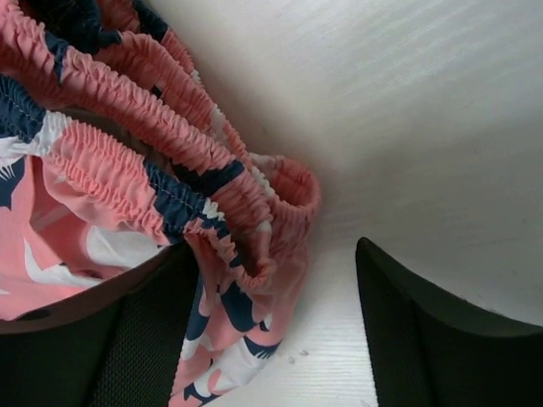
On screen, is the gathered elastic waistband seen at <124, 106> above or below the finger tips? Above
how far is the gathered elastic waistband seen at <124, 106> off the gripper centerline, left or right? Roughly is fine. Left by 0.04 meters
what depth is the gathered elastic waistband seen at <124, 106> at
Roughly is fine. 0.11 meters
